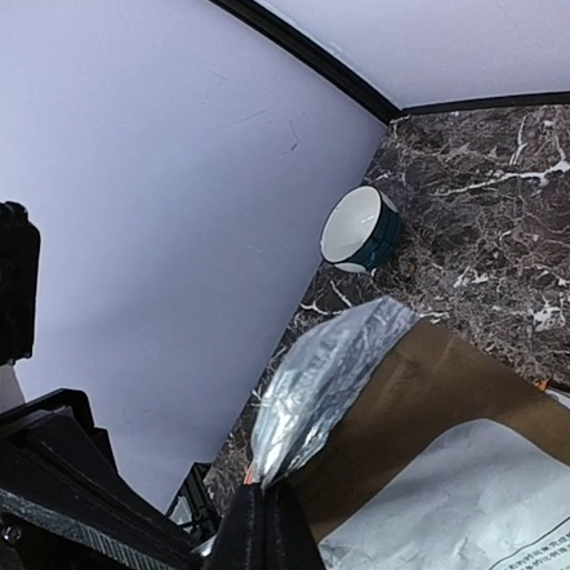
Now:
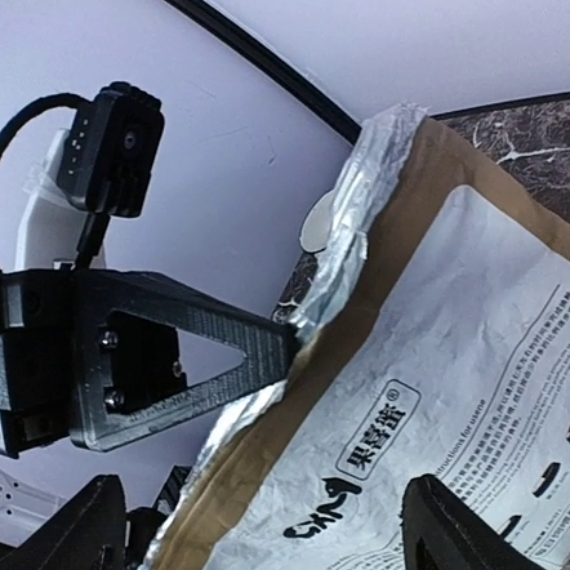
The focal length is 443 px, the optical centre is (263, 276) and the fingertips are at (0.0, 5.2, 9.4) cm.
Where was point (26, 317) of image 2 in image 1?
out of view
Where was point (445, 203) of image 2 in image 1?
[426, 448]
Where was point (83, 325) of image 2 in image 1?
out of view
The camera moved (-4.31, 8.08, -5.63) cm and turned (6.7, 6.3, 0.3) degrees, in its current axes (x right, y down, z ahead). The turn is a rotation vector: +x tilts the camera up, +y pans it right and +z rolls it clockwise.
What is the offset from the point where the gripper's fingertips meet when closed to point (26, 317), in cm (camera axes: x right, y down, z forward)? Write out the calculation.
Same point in image 1: out of view, so can't triangulate
Depth by eye ≈ 13.0 cm
Right of the camera ≈ -7.7 cm
Down from the camera ≈ 1.3 cm
Offset = (right, down, depth) - fingertips = (-7.7, 1.3, 13.0) - (0.0, 5.2, 9.4) = (-7.7, -3.9, 3.6) cm
Between the fingers? no
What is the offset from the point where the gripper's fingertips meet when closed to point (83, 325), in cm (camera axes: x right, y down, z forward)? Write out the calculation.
Same point in image 1: out of view, so can't triangulate
Depth by eye ≈ 14.6 cm
Right of the camera ≈ -6.3 cm
Down from the camera ≈ 1.7 cm
Offset = (right, down, depth) - fingertips = (-6.3, 1.7, 14.6) - (0.0, 5.2, 9.4) = (-6.3, -3.5, 5.2) cm
Between the fingers? no
